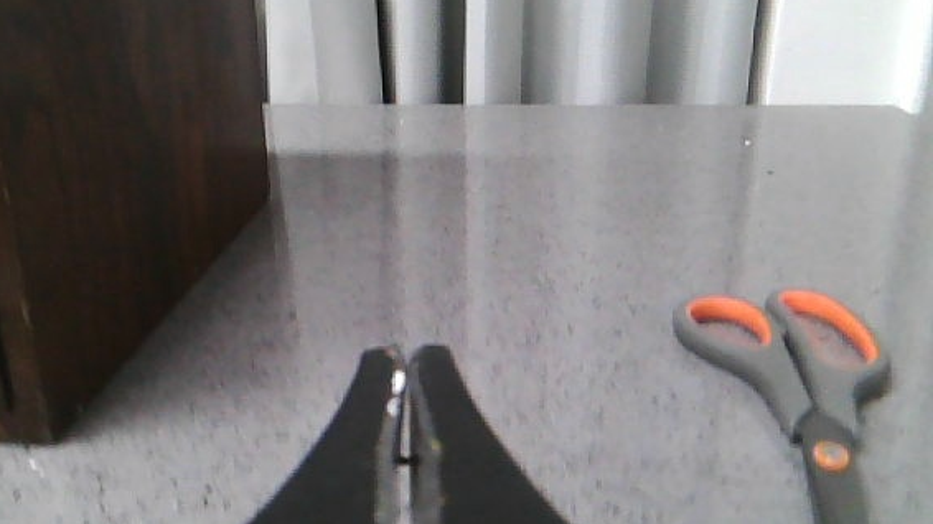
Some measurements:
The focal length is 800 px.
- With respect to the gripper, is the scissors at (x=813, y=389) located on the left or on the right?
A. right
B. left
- A
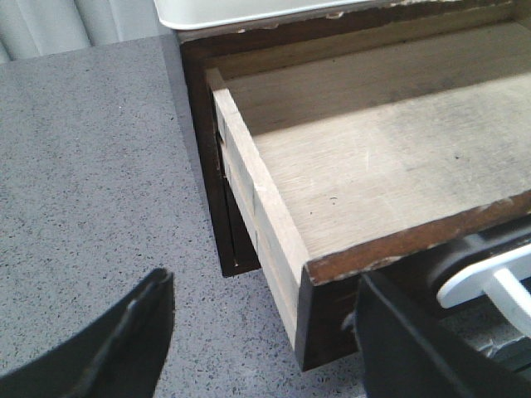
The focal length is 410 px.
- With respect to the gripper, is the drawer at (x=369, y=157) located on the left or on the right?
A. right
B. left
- A
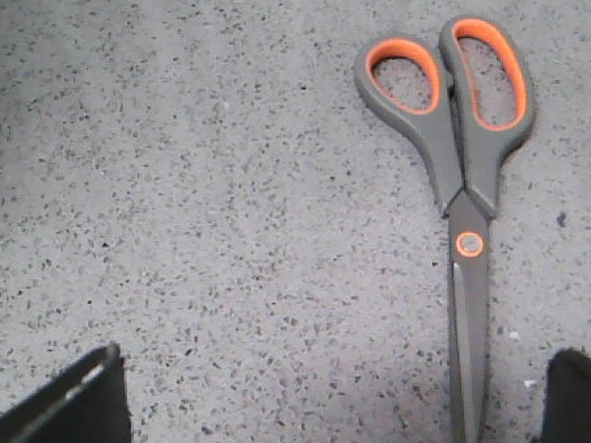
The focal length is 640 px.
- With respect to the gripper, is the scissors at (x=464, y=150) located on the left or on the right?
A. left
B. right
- B
